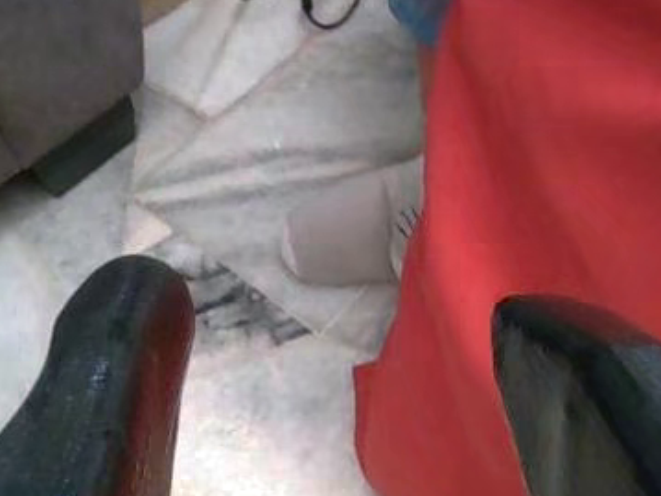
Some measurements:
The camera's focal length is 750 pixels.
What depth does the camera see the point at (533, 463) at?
9.2 cm
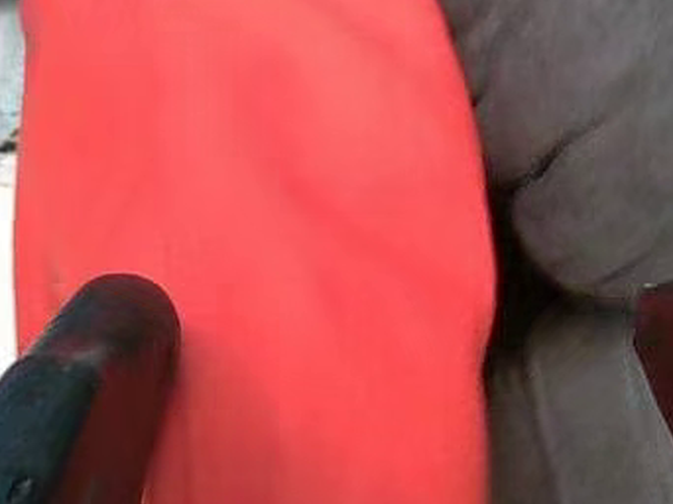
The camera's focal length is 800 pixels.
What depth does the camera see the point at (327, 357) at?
11.4 cm
